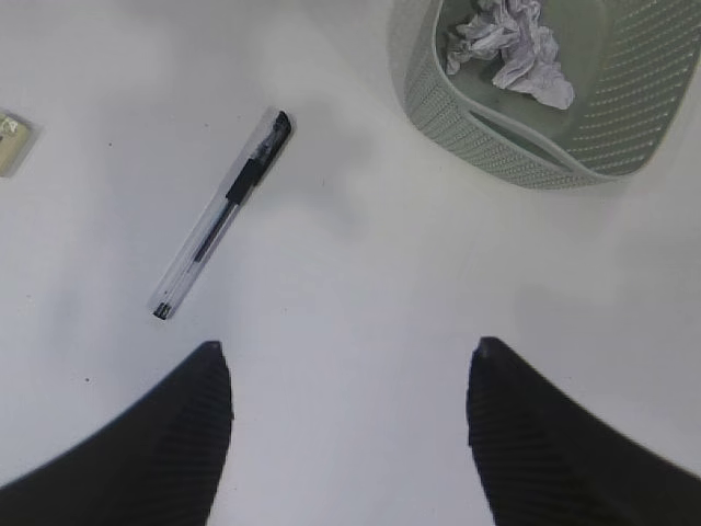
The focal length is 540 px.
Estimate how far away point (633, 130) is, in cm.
33.2
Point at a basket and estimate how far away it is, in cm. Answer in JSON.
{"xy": [516, 152], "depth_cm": 31.0}
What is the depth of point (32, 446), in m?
0.305
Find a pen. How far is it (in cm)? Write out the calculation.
Pixel: (220, 213)
Edge pixels: (156, 317), (285, 113)
Apparent span = sqrt((285 - 156)^2 + (317 - 113)^2) = 241 px
Physical span: about 15.1 cm
Distance from the camera = focal length * physical span / apparent span = 540 * 15.1 / 241 = 33.8 cm
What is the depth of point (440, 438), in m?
0.354
